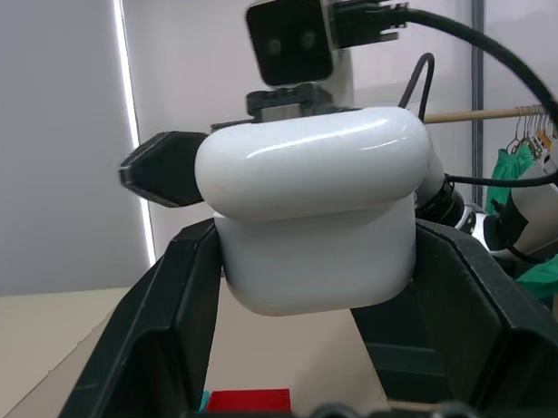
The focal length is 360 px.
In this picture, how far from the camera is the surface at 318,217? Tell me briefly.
0.088 metres or so.
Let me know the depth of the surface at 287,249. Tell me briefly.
0.090 metres from the camera.
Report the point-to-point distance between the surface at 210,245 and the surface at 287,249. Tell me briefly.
Around 0.019 metres, point to point.
